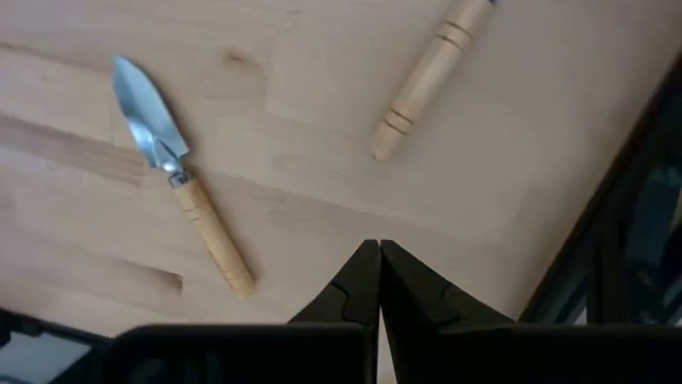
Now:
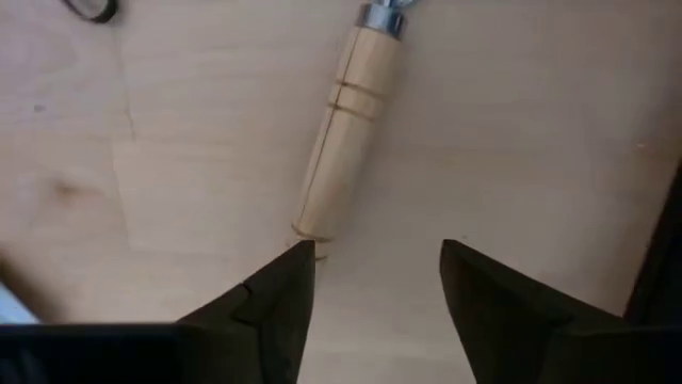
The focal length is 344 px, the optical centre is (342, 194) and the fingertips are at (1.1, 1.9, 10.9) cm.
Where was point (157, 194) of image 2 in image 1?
[297, 74]
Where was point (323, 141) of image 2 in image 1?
[431, 58]
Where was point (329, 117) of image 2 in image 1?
[439, 44]
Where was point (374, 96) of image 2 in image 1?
[469, 36]
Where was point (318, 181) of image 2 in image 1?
[422, 82]
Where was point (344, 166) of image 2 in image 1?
[437, 77]
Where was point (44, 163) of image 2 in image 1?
[224, 37]
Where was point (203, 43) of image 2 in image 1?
out of view
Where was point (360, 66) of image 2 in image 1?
[466, 16]
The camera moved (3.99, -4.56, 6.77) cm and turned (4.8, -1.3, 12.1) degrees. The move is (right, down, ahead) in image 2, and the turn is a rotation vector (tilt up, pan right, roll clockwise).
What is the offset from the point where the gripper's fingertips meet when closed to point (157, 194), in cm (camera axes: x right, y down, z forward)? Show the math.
Match in image 1: (297, 74)
Lens distortion: small
Corrected for the turn = (297, 74) rotated by (-4.8, 1.3, -12.1) degrees = (285, 116)
Shift in x = 285 − 157 = 128 px
Pixels from centre = 285 − 342 = -57 px
Depth = (focal length × move right − pixels from centre × move ahead) / shift = (344 × 3.99 − (-57) × 6.77) / 128 = (1372.56 − (-385.89)) / 128 = 1758.45 / 128 = 13.7 cm
Right of the camera = (x − centre x) × depth / focal length = (157 − 342) × 13.7 / 344 = -7.4 cm
Down from the camera = (y − centre y) × depth / focal length = (194 − 194) × 13.7 / 344 = 0.0 cm
Offset = (right, down, depth) − fingertips = (-7.4, 0.0, 13.7) − (1.1, 1.9, 10.9) = (-8.5, -1.9, 2.8) cm
If I closed now, would that point be between the fingertips? no
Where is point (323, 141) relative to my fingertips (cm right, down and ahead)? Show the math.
Match in image 1: (431, 58)
Lens distortion: small
Corrected for the turn = (431, 58) rotated by (-4.8, 1.3, -12.1) degrees = (410, 74)
Shift in x = 410 − 323 = 87 px
Pixels from centre = 410 − 342 = 68 px
Depth = (focal length × move right − pixels from centre × move ahead) / shift = (344 × 3.99 − 68 × 6.77) / 87 = (1372.56 − 460.36) / 87 = 912.2 / 87 = 10.5 cm
Right of the camera = (x − centre x) × depth / focal length = (323 − 342) × 10.5 / 344 = -0.6 cm
Down from the camera = (y − centre y) × depth / focal length = (141 − 194) × 10.5 / 344 = -1.6 cm
Offset = (right, down, depth) − fingertips = (-0.6, -1.6, 10.5) − (1.1, 1.9, 10.9) = (-1.7, -3.5, -0.4) cm
If I closed now, would that point be between the fingertips? no
